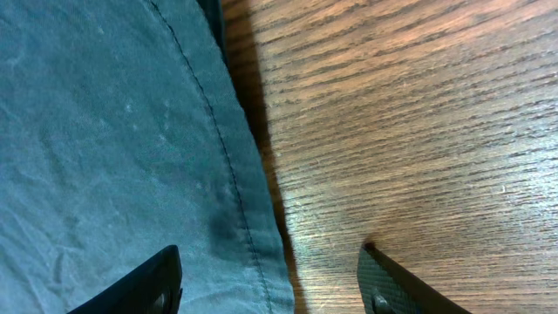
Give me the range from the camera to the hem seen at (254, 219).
3.8 inches
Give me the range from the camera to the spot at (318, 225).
3.7 inches
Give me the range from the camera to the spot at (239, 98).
3.3 inches
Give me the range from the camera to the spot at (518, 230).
3.1 inches
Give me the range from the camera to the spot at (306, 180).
3.5 inches
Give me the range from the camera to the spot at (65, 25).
3.4 inches
